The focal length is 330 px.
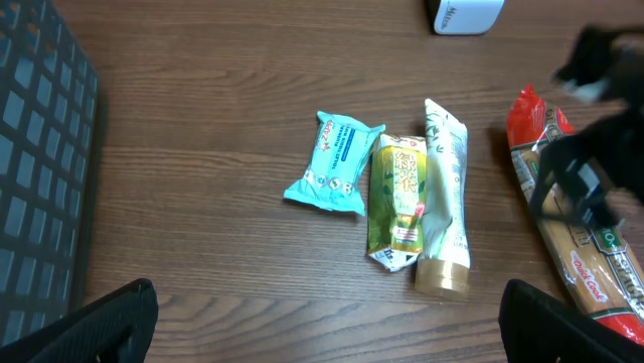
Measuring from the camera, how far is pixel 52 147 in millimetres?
271

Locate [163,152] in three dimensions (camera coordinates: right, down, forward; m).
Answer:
(-0.189, -0.035, 0.384)

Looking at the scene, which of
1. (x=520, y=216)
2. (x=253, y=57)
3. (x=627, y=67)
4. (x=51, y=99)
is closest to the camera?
(x=627, y=67)

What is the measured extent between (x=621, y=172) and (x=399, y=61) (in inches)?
12.09

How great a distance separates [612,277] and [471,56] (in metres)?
0.319

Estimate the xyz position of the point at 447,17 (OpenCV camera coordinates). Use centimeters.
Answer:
(17.3, -23.0, 45.3)

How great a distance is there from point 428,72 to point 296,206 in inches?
10.40

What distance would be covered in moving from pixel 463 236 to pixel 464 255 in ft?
0.060

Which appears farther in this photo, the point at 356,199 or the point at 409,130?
the point at 409,130

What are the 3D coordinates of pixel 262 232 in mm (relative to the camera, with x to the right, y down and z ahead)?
(-66, 53, 350)

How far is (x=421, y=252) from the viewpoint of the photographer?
0.315 metres

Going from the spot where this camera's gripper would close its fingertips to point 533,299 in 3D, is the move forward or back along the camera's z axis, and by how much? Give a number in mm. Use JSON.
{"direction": "back", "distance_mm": 19}

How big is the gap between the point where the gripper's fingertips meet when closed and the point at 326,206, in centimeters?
24.4

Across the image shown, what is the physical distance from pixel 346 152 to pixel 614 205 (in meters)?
0.321

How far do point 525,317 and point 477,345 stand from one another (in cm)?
28.7

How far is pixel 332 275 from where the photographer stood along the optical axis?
33.5cm

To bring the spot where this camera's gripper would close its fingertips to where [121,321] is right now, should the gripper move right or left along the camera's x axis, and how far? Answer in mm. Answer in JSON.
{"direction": "left", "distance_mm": 48}

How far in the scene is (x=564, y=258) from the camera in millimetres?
325

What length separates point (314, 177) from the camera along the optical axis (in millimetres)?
347

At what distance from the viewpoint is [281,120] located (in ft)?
1.337

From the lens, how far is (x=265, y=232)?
1.149 feet

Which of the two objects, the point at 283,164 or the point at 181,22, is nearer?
the point at 283,164

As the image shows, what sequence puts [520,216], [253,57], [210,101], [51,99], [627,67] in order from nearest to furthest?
[627,67] < [51,99] < [520,216] < [210,101] < [253,57]

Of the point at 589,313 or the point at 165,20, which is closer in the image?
the point at 589,313

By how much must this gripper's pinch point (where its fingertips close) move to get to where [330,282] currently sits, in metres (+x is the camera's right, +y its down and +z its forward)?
(0.008, 0.068, 0.237)

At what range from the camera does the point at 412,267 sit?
0.341m

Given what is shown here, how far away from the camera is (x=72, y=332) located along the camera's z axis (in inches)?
2.56
